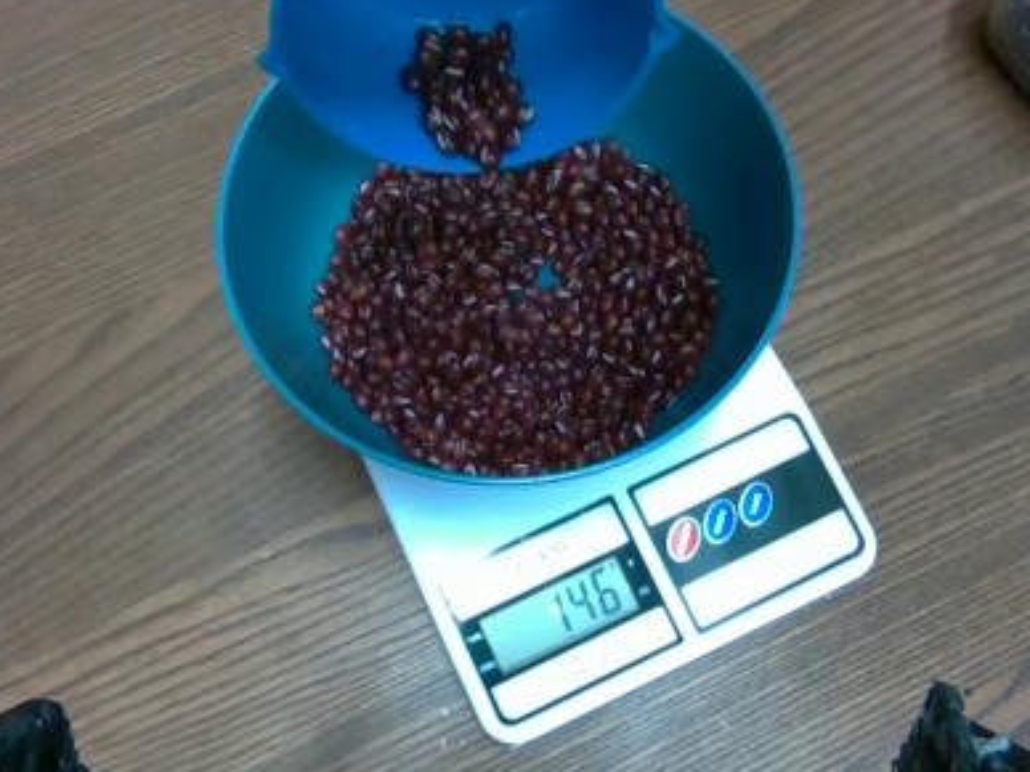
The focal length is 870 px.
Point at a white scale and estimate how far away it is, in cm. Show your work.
Pixel: (595, 577)
Opposite edges: (431, 609), (821, 434)
Apparent size = sqrt((821 - 431)**2 + (609 - 434)**2) = 427 px
True size ~ 15.2 cm
Depth = focal length * true size / apparent size = 870 * 15.2 / 427 = 31.0 cm
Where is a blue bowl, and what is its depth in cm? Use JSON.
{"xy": [696, 126], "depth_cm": 28.1}
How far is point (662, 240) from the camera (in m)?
0.294
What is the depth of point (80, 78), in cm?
39.1
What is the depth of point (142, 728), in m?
0.305
